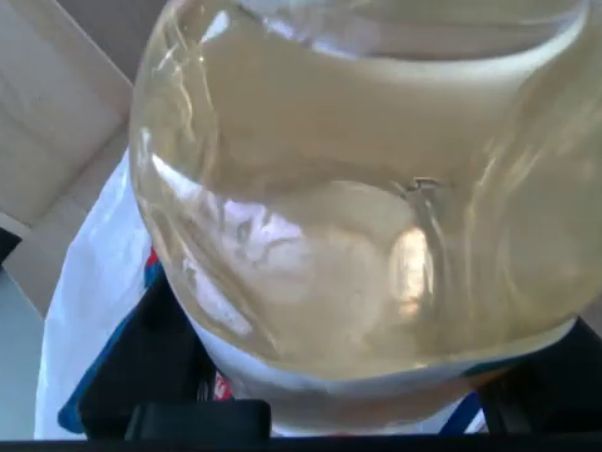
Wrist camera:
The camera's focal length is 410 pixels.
(1) Given 9.4 inches, is the spot at column 75, row 40 nearer the camera than that? (Y/N)
Solution: N
(2) Given 20 inches, is the spot at column 102, row 283 nearer the camera than that? (Y/N)
Solution: Y
(3) Given 7 inches, is the spot at column 88, row 279 nearer the camera than that? (Y/N)
Solution: N
(4) Given 50 inches, is the spot at column 21, row 191 nearer the camera than that? (Y/N)
Solution: Y
